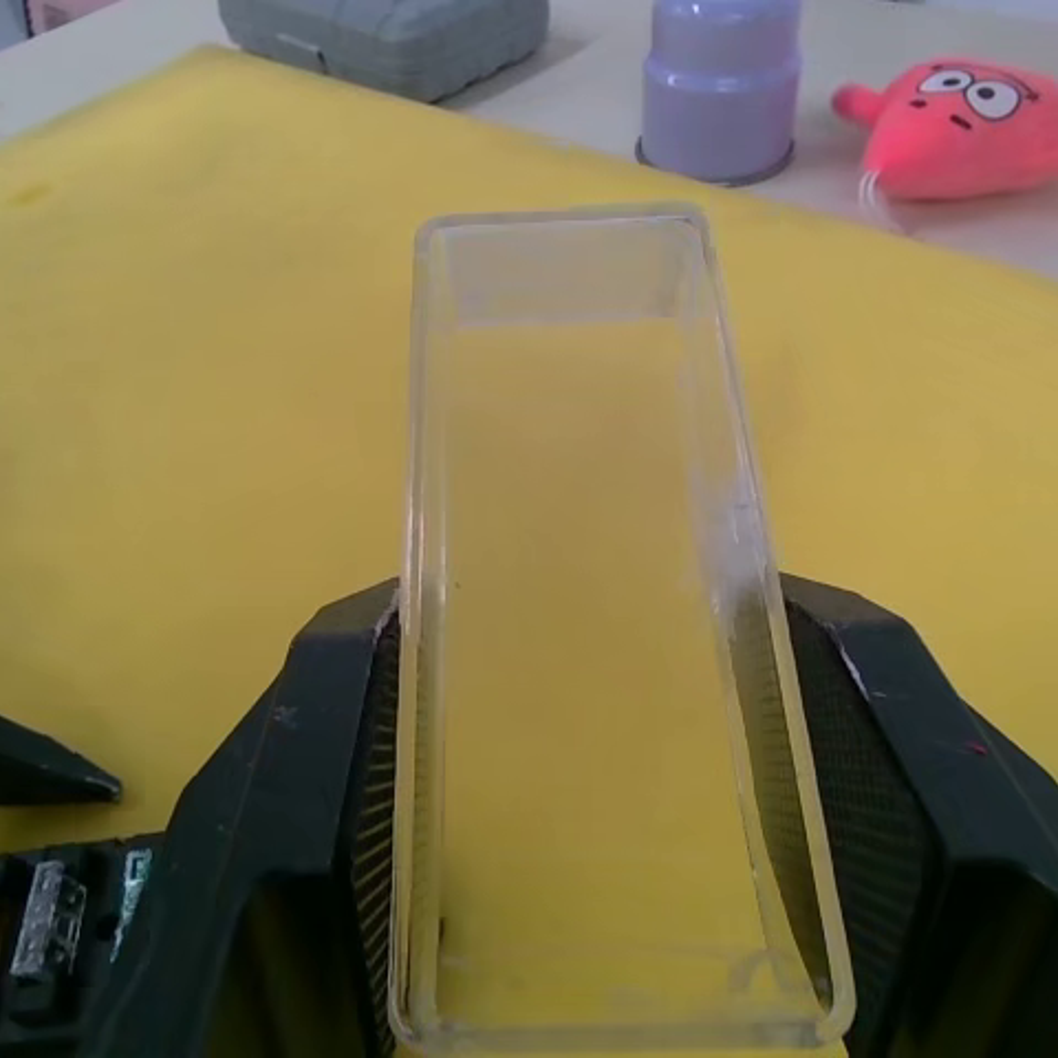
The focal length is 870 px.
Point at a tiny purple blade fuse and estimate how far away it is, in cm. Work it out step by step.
Location: (726, 56)
Endpoints: (645, 82), (794, 95)
Size in pixels = sqrt((794 - 645)^2 + (95 - 82)^2) = 150 px
True size: about 7.1 cm
Depth = focal length * true size / size in pixels = 870 * 7.1 / 150 = 41.2 cm
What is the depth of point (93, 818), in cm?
20.1
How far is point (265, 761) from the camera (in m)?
0.064
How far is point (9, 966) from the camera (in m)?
0.158
